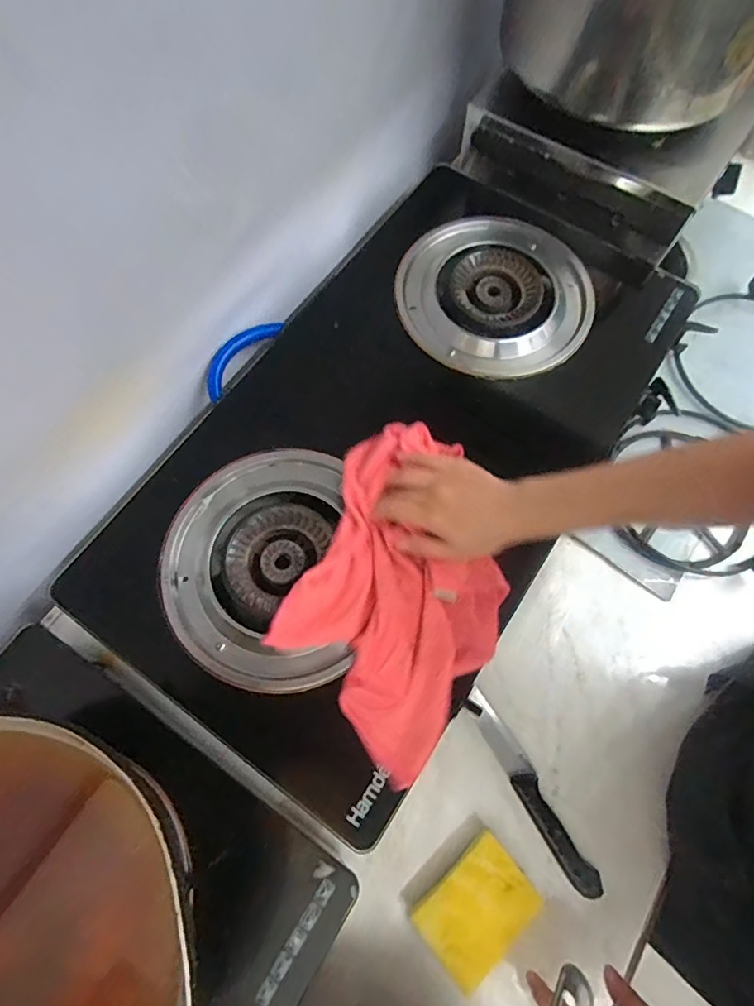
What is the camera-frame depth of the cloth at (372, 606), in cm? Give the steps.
Edges: (423, 424), (395, 788)
True size across the view ≈ 33.6 cm
Apparent size = √((423 − 395)² + (788 − 424)²) = 365 px
Focal length ≈ 490 px
Depth = focal length × true size / apparent size = 490 × 33.6 / 365 = 45.1 cm
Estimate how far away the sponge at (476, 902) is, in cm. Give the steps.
Edges: (517, 865), (436, 957)
True size across the view ≈ 11.2 cm
Apparent size = √((517 − 436)² + (957 − 865)²) = 123 px
Depth = focal length × true size / apparent size = 490 × 11.2 / 123 = 44.6 cm
